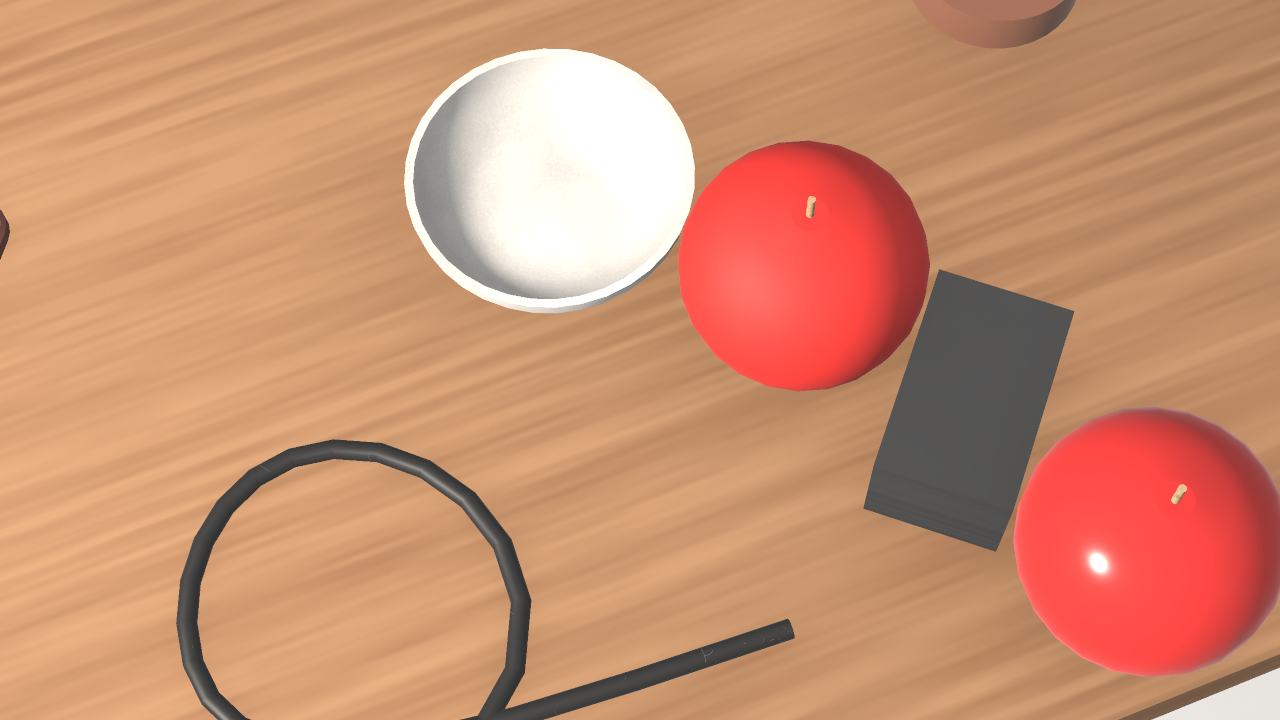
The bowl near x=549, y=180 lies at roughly 808 mm from the camera.
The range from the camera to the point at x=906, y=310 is 736 mm.
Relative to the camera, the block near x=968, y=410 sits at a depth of 734 mm.
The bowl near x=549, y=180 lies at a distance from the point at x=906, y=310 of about 144 mm.
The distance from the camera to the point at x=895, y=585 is 754 mm.
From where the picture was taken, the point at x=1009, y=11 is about 815 mm away.
